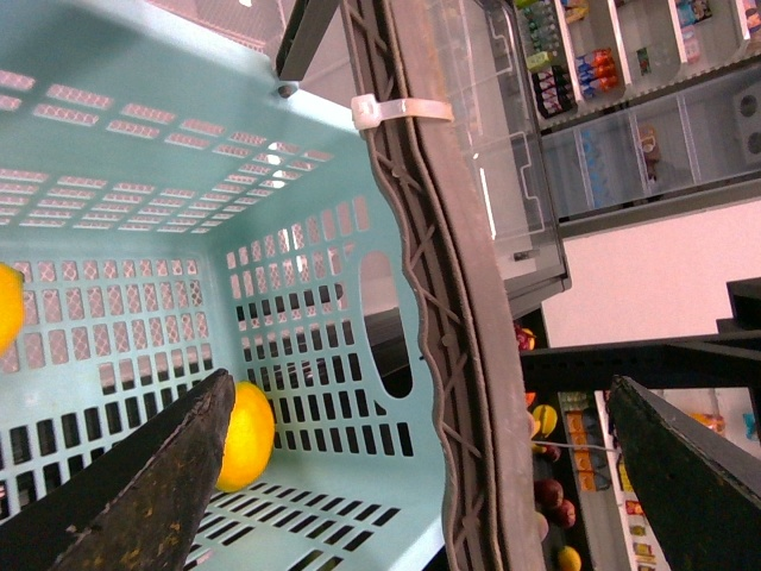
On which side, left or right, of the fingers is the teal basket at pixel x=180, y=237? left
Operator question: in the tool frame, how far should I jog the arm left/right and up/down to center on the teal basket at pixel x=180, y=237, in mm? left: 170 millimetres, down: 85 millimetres
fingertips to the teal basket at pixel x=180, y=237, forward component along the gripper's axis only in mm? 276 millimetres
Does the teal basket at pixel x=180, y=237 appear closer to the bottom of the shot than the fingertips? no
